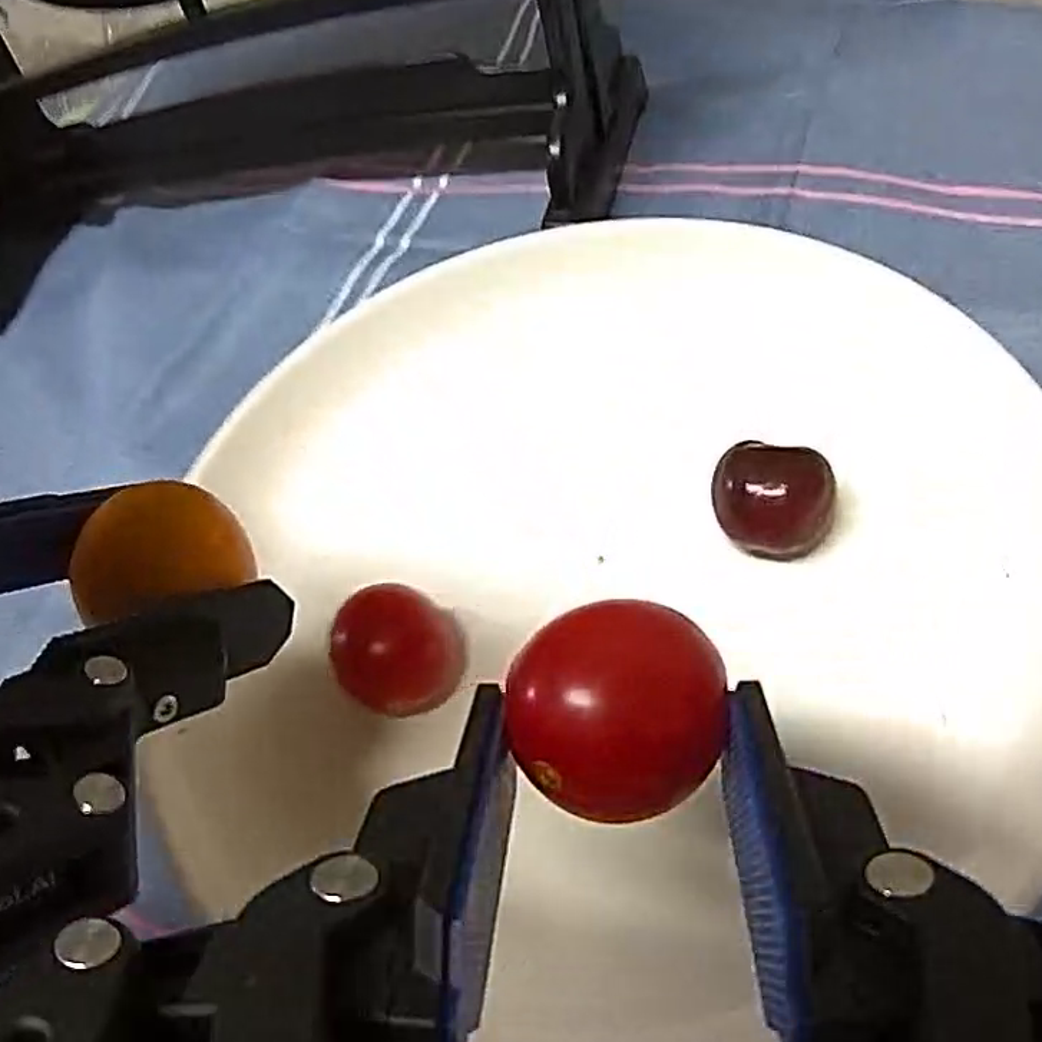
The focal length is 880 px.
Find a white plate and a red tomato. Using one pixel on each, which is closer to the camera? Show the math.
White plate: pixel (512, 435), depth ≈ 27.2 cm
Red tomato: pixel (617, 692), depth ≈ 10.9 cm
Depths: 10.9 < 27.2
Answer: red tomato
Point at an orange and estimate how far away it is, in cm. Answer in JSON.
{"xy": [154, 543], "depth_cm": 14.9}
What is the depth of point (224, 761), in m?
0.207
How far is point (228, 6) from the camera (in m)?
0.322
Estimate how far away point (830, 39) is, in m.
0.385
